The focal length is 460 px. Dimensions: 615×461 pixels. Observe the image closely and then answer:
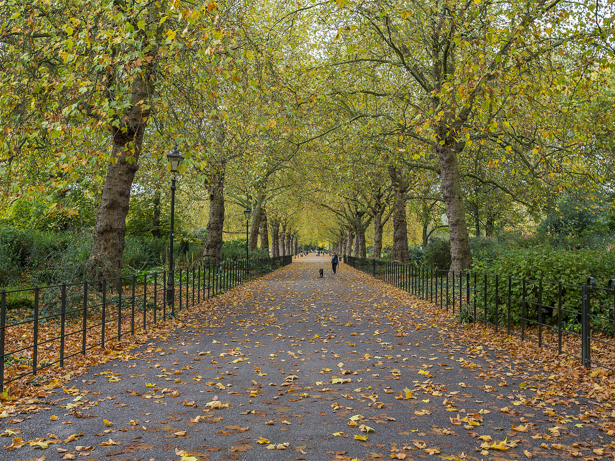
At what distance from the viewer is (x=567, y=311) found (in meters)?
6.01

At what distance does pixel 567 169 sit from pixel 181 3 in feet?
39.5

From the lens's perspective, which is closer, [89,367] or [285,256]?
[89,367]

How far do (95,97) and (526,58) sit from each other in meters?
8.01

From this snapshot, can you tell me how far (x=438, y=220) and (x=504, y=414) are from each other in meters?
31.5

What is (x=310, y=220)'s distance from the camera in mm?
56418

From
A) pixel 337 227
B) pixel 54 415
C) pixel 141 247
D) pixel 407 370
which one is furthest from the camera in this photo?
pixel 337 227

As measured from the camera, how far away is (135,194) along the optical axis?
2657 cm

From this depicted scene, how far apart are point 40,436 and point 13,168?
866cm

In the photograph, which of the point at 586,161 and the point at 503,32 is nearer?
the point at 503,32

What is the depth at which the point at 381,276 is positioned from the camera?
23.8 metres

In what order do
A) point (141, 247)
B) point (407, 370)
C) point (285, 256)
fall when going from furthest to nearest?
point (285, 256) > point (141, 247) > point (407, 370)

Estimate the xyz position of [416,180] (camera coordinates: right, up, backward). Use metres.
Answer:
(5.47, 2.52, -22.99)

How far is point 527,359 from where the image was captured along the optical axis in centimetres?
681

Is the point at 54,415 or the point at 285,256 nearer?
the point at 54,415

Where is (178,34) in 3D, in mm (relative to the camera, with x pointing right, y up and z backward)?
(-2610, 3961, -9391)

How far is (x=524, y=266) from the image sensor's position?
8.32 metres

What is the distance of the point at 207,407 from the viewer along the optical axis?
15.8 ft

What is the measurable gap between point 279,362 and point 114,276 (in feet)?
19.2

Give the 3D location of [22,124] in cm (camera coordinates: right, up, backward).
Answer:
(-531, 198, -876)

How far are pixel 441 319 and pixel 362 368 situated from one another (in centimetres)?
489

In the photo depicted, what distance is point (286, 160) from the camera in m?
20.7

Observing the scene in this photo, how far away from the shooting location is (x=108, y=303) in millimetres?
8074
